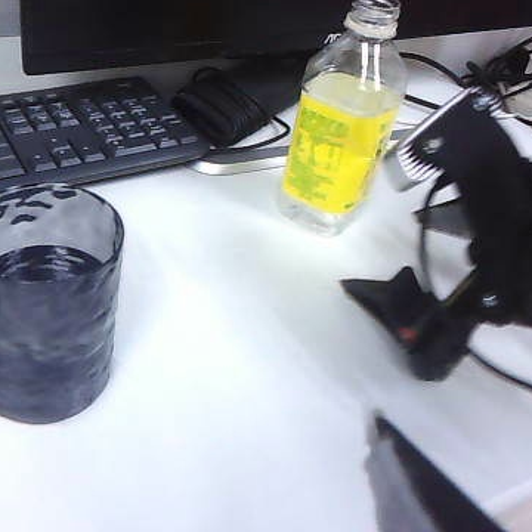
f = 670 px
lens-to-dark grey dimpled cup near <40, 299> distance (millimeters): 289
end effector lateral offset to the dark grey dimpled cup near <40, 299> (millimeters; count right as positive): -50
